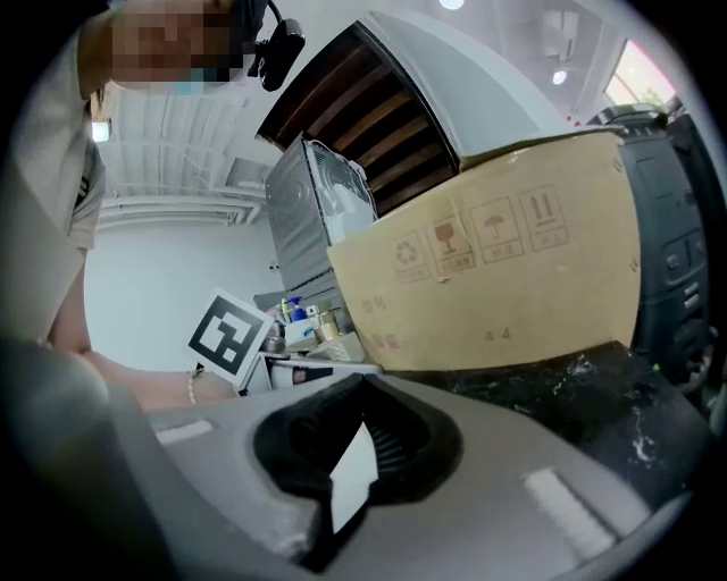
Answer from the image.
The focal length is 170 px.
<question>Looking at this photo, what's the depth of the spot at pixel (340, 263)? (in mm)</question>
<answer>Approximately 337 millimeters.</answer>
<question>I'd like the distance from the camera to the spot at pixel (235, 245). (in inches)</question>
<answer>Approximately 80.5 inches.</answer>
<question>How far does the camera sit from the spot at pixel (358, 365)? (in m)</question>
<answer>Approximately 0.156 meters.</answer>
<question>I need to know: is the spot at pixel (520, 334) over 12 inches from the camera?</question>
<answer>Nope.</answer>
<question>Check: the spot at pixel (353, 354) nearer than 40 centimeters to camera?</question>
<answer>Yep.</answer>
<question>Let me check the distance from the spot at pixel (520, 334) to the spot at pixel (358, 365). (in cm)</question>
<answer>Approximately 21.9 centimeters.</answer>
